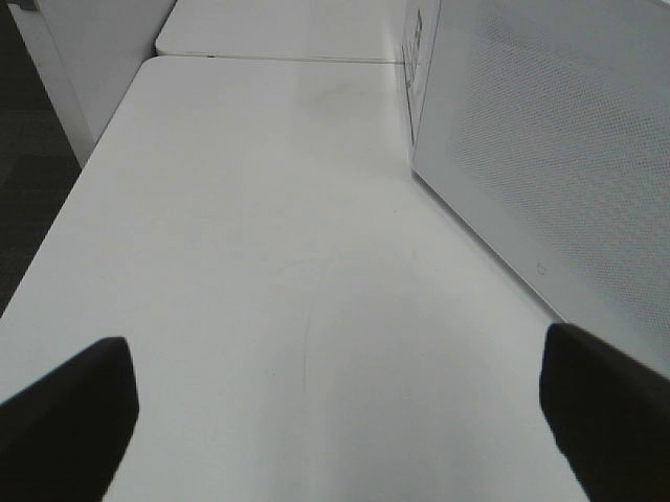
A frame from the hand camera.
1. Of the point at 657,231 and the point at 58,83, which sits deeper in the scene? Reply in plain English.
It would be the point at 58,83.
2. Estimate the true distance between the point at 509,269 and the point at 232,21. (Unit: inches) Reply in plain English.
Looks like 21.6 in.
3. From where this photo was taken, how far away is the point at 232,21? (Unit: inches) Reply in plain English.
I'd estimate 30.1 in.
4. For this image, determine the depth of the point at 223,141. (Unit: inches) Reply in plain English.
22.8 in from the camera.
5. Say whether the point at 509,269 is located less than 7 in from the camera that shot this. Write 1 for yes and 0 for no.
0
